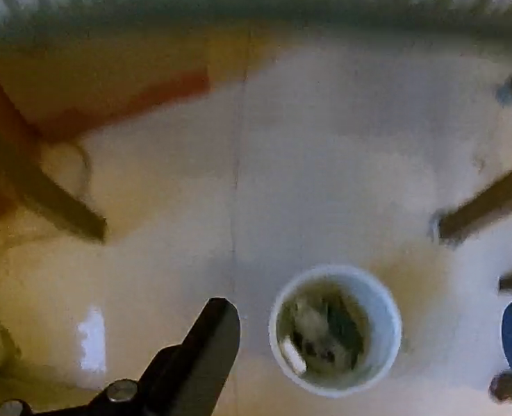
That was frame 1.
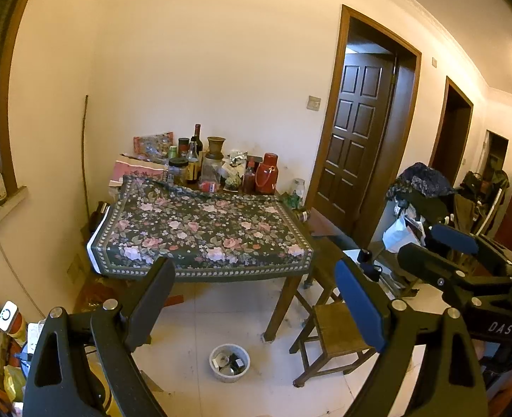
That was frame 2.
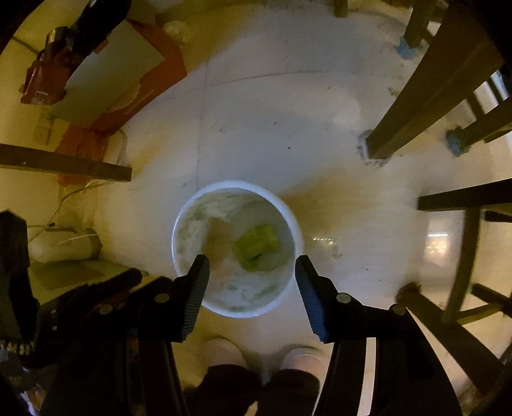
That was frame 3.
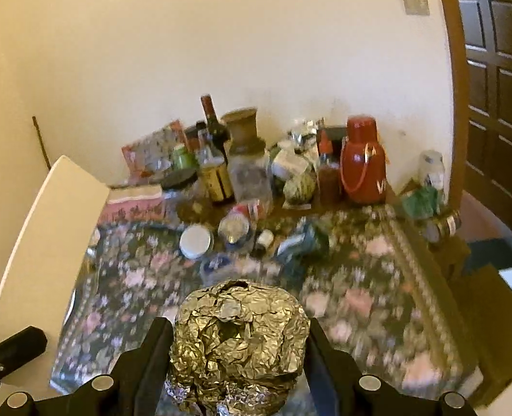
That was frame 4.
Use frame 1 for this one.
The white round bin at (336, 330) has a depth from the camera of 65.9cm.
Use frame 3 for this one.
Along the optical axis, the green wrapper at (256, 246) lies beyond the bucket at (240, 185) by 14.5cm.
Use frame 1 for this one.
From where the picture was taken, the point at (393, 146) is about 82.2cm away.
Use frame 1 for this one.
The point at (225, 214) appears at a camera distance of 79.0cm.
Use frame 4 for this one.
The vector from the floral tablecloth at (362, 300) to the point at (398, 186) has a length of 69.6cm.
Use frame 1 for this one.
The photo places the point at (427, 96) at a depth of 85.6cm.
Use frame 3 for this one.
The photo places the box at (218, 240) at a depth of 37.0cm.
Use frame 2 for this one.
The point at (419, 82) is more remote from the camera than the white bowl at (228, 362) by 35.1cm.
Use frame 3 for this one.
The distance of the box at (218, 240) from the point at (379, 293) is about 36.9cm.
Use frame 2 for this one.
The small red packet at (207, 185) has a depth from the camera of 94.6cm.
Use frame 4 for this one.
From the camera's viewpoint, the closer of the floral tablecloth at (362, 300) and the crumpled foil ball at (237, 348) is the crumpled foil ball.
